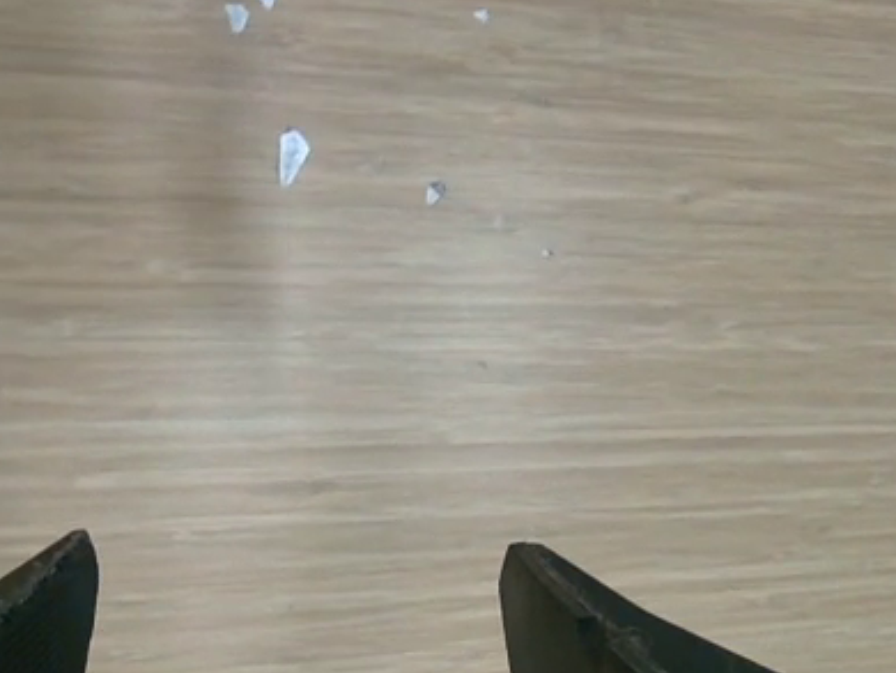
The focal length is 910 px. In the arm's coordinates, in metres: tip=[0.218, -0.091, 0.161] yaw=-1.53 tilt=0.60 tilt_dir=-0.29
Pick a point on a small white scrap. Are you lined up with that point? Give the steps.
Small white scrap: at (290, 145)
Where the gripper would land if lowered vertically: (208, 359)
Gap right in the image: about 0.027 m
Gap up in the image: about 0.065 m
Image right, in the arm's axes = (cos(yaw), sin(yaw)) = (cos(-1.53), sin(-1.53)) = (0.041, -0.999)
Image up, in the arm's axes = (-sin(yaw), cos(yaw)) = (0.999, 0.041)
Move = gap right * image right + gap up * image up = 0.027 * (0.041, -0.999) + 0.065 * (0.999, 0.041) = (0.066, -0.024) m
Goal = tip + move = (0.218, -0.091) + (0.066, -0.024) = (0.284, -0.115) m
Distance to move = sqrt(0.066^2 + (-0.024)^2) = 0.070 m
Lined up (within 0.02 m)? 0.070 >= 0.02, so no
